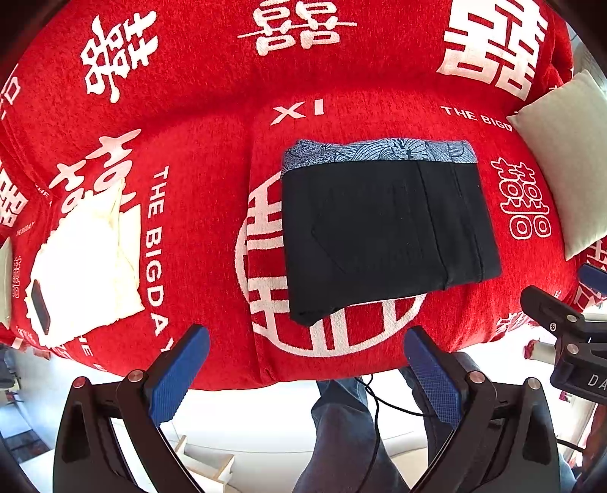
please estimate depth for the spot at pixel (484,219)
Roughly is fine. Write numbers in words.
twenty-four centimetres
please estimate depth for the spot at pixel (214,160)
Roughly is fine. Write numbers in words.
thirty-seven centimetres
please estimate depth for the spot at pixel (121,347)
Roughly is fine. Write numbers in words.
thirty centimetres
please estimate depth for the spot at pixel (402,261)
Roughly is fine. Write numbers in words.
twenty-four centimetres
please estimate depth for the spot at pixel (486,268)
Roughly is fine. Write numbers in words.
twenty-three centimetres
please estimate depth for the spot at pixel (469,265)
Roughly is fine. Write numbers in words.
twenty-three centimetres
